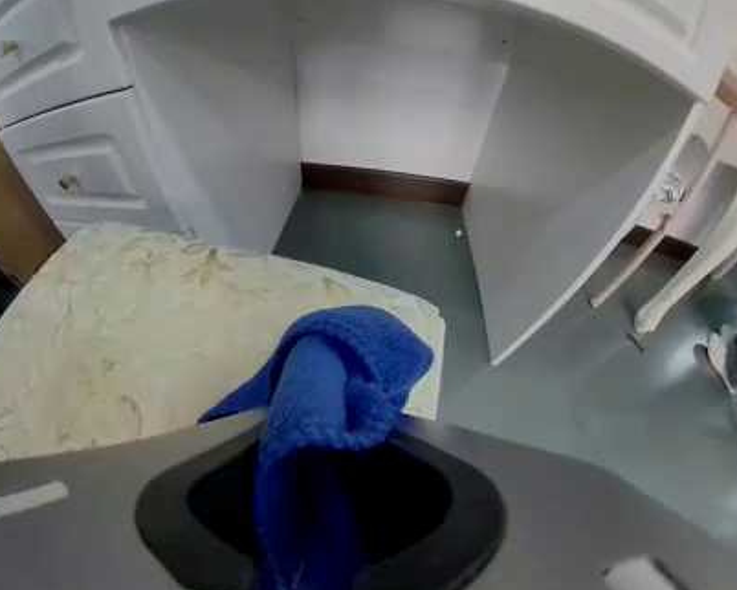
How far away does the seat seen at x=123, y=321 sit from the point where this was shot?
Around 132 millimetres.

camera to pixel x=257, y=63 distance pls
Around 412 millimetres.

Depth estimate for pixel x=501, y=87, please.
Around 614 millimetres.

Say the depth of the cloth seen at x=323, y=415.
Around 74 millimetres.

Which is further into the scene, pixel x=455, y=229 or pixel x=420, y=290?
Pixel x=455, y=229.

In this picture, how far from the camera is pixel x=571, y=283?
Around 386 millimetres.

